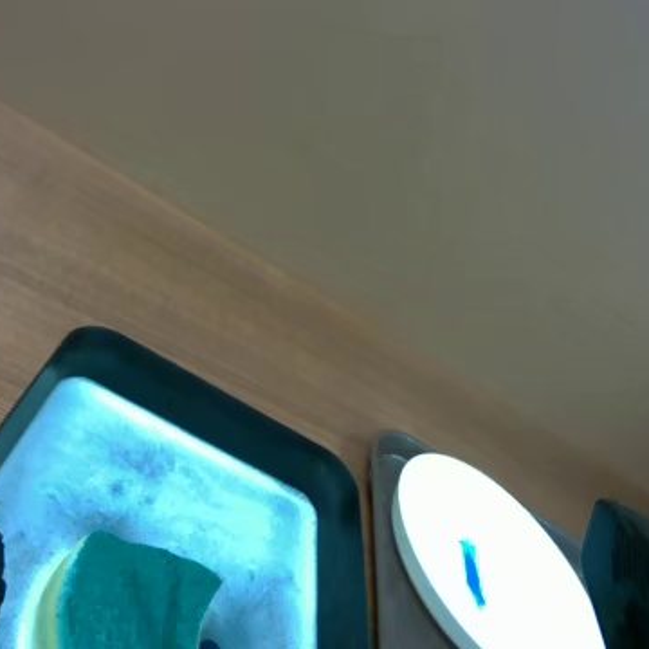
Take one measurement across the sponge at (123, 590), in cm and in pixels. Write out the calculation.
Real span ≈ 6.8 cm
Edge pixels: (44, 590), (215, 590)
Span in the image = 215 - 44 = 171 px
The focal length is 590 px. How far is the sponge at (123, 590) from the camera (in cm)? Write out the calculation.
Distance = focal length * real span / span in the image = 590 * 6.8 / 171 = 23.5 cm
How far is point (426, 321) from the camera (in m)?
0.678
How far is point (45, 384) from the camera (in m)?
0.301
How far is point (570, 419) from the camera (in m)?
0.756
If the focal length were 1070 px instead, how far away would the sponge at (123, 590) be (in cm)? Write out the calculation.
Distance = focal length * real span / span in the image = 1070 * 6.8 / 171 = 42.5 cm
